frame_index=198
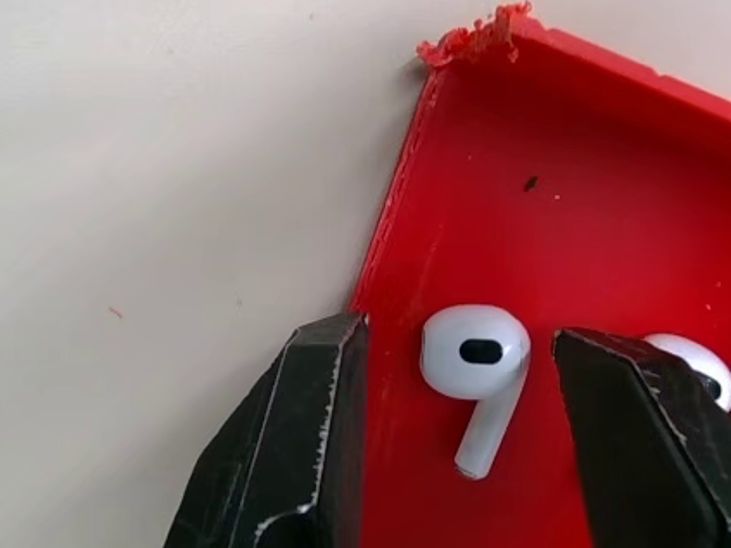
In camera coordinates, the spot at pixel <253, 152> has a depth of 109 millimetres.
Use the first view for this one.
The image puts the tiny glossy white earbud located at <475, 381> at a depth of 105 millimetres.
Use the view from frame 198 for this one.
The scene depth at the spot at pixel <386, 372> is 116 millimetres.
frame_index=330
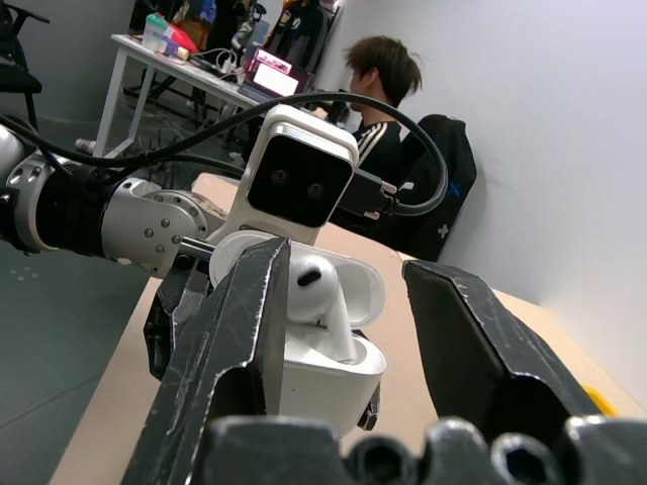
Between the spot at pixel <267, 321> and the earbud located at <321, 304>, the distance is 61 millimetres.
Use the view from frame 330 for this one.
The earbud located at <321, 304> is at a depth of 123 millimetres.
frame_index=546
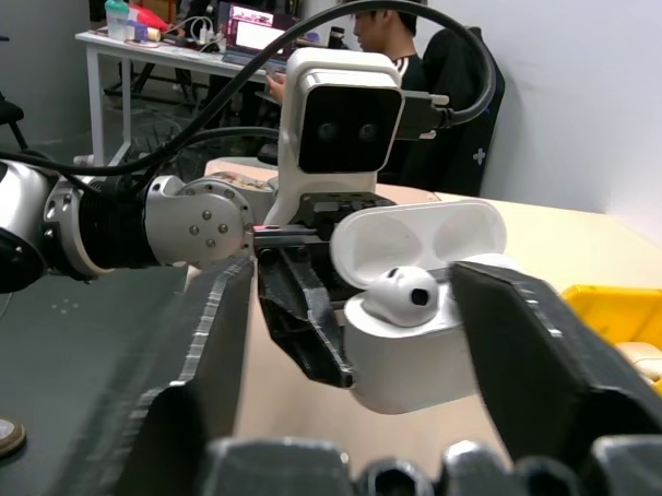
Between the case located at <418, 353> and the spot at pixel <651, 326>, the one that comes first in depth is the case located at <418, 353>.
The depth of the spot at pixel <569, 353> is 64 millimetres.
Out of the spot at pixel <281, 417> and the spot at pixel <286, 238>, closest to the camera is the spot at pixel <286, 238>.
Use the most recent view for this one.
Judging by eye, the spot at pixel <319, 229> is 173 millimetres from the camera.
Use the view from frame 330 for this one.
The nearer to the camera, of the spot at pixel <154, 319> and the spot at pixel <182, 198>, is the spot at pixel <154, 319>.
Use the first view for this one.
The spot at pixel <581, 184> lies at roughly 109 millimetres from the camera.
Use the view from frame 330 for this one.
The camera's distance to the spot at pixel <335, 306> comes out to 125 millimetres.
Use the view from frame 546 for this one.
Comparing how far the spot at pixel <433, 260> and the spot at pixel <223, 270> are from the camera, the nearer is the spot at pixel <223, 270>.
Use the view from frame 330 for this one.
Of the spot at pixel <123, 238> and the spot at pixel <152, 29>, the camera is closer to the spot at pixel <123, 238>.
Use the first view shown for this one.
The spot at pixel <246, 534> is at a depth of 61 millimetres.
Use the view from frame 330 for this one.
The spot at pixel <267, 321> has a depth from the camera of 64 millimetres.
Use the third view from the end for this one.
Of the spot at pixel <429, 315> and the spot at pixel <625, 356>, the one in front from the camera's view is the spot at pixel <625, 356>.
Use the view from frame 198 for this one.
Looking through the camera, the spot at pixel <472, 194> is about 109 millimetres away.
